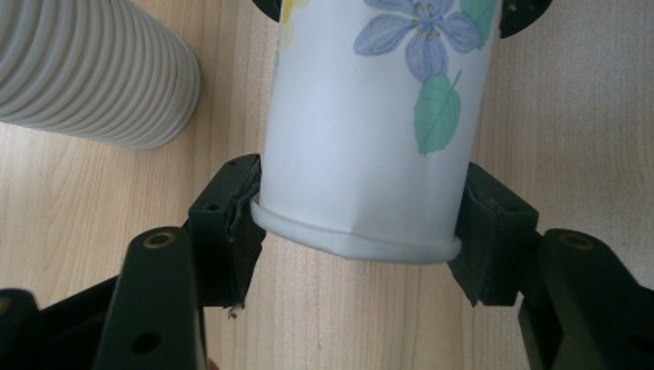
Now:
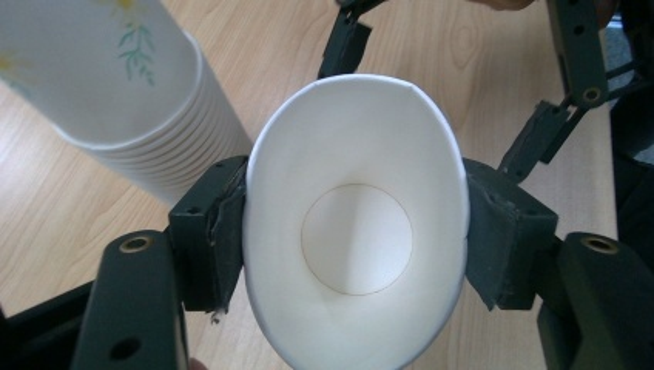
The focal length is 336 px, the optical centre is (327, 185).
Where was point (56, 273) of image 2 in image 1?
[37, 236]
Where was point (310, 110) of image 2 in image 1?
moved
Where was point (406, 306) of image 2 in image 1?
[342, 223]
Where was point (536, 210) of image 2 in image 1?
on the gripper
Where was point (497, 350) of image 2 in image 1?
hidden
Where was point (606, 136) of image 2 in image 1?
out of view
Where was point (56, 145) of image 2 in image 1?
out of view
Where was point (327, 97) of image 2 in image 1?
moved
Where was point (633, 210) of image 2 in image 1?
out of view
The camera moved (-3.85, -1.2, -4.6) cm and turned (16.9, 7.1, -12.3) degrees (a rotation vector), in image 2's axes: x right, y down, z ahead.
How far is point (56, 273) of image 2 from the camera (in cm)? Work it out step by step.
Same point in image 1: (37, 236)
Lens distortion: small
Corrected for the turn = (37, 236) rotated by (-16.9, -7.1, 12.3) degrees = (-87, 274)
Parallax in x = -87 - 56 = -143 px
Pixels from centre = -87 - 327 = -414 px
Depth = (focal length * move right - pixels from centre * move ahead) / parallax = (336 * (-3.85) - (-414) * (-4.6)) / (-143) = (-1293.6 - 1904.4) / (-143) = -3198 / (-143) = 22.4 cm
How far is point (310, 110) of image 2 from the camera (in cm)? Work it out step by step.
Same point in image 1: it moved, so can't triangulate
Depth ~ 10.3 cm
